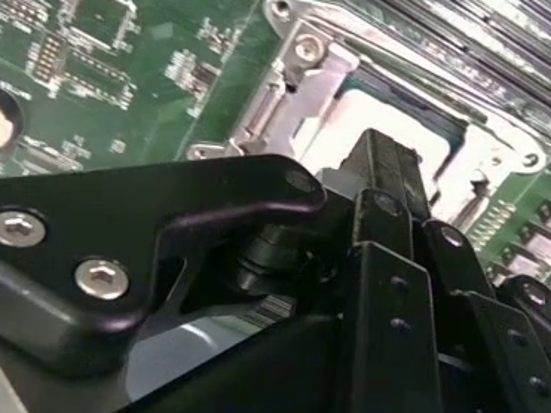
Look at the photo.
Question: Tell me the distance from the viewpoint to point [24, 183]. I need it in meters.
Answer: About 0.081 meters.

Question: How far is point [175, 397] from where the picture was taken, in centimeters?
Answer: About 6.7 centimeters.

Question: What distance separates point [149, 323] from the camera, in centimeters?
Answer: About 9.5 centimeters.

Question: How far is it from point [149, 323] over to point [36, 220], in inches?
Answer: About 1.0 inches.

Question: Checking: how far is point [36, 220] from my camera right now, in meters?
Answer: About 0.077 meters.

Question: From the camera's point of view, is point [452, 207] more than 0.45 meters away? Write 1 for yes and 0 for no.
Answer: 0

